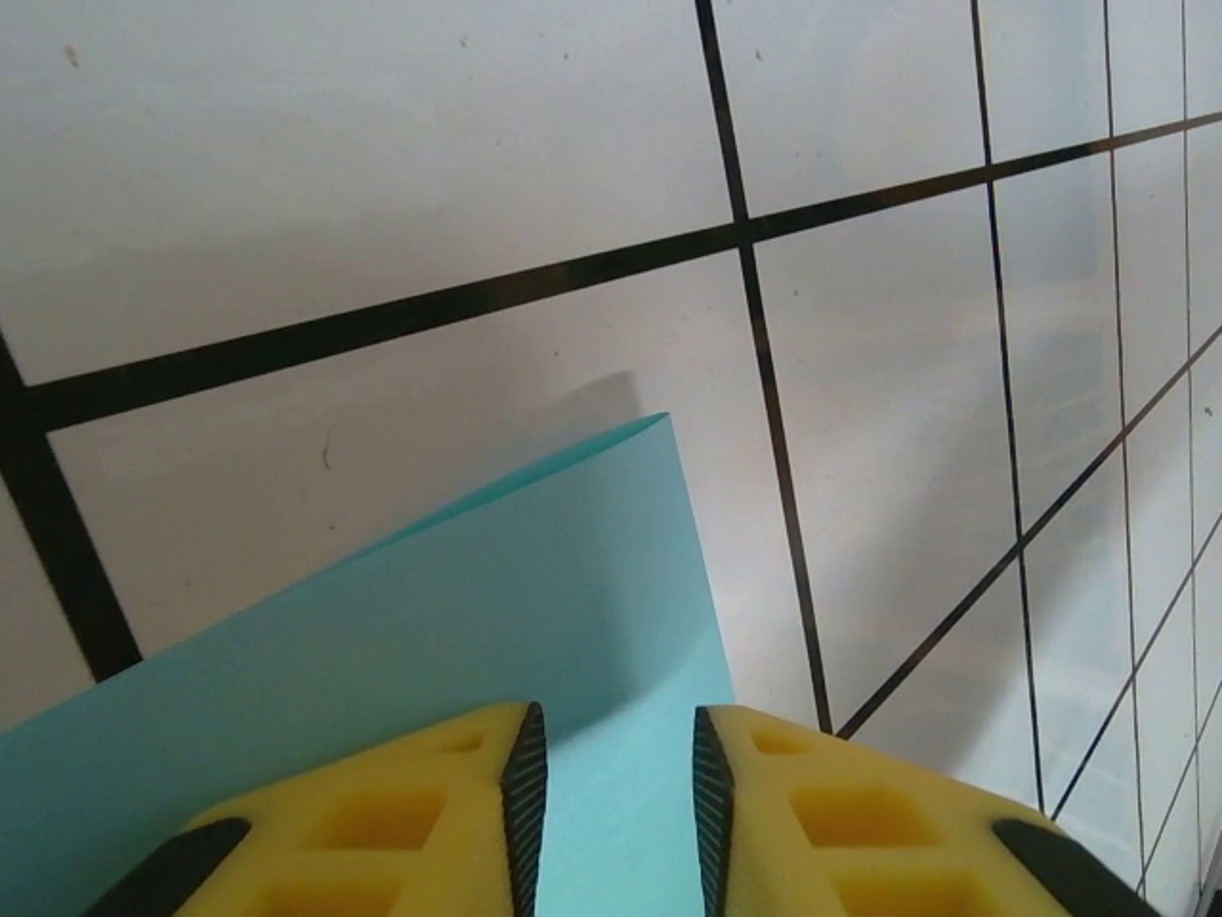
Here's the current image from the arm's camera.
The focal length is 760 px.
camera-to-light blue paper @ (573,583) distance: 10.2 centimeters
